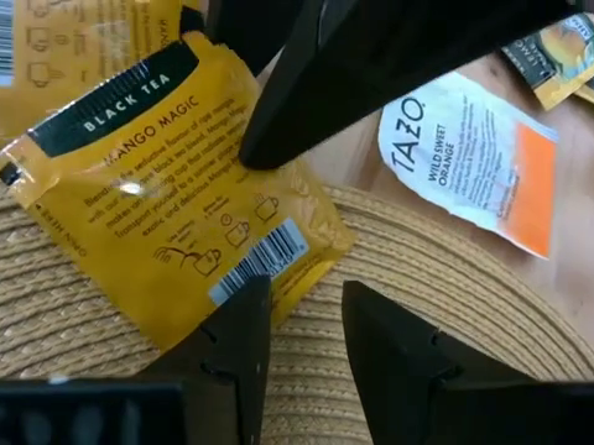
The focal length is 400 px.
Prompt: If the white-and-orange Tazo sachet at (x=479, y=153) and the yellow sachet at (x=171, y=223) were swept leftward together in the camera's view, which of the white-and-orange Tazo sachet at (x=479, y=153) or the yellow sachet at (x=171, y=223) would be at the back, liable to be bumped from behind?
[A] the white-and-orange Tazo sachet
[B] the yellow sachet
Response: A

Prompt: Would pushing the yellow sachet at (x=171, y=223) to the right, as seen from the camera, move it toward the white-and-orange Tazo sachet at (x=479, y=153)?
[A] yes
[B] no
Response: A

